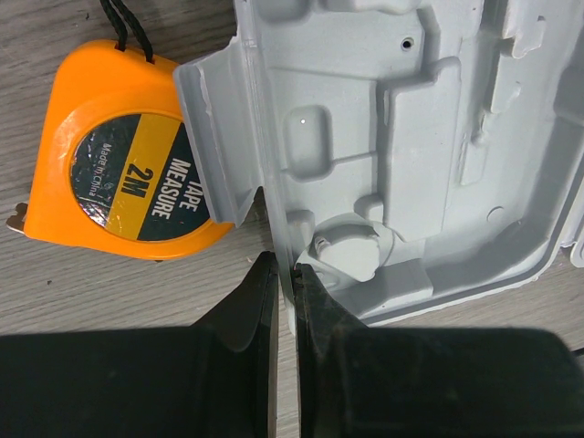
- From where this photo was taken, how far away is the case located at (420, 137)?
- 12 cm
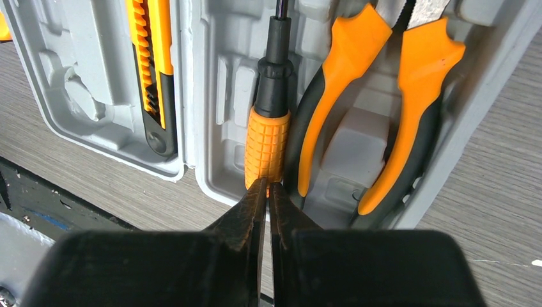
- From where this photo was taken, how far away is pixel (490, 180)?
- 13 cm
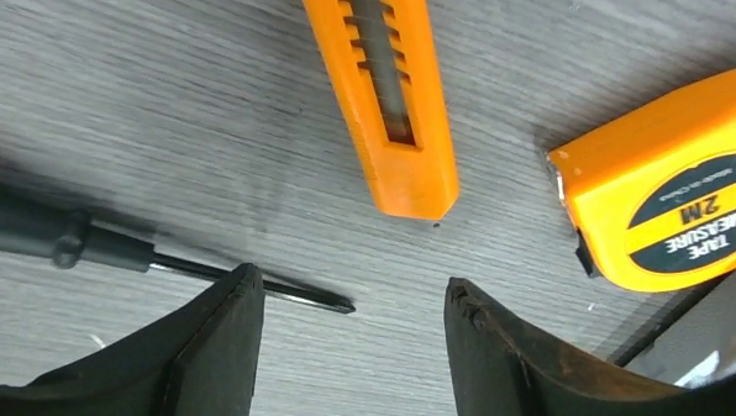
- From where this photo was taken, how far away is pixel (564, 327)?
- 20 cm
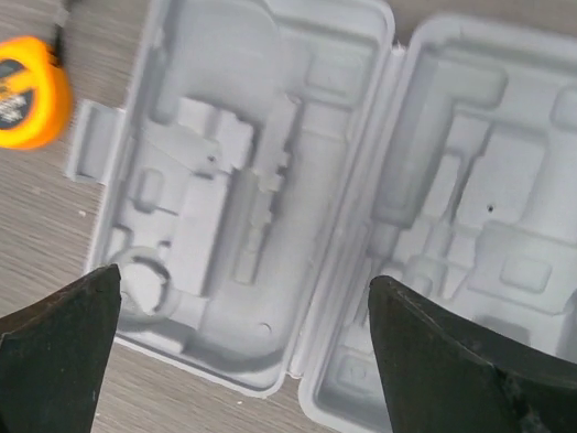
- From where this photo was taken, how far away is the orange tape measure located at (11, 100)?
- 26 cm
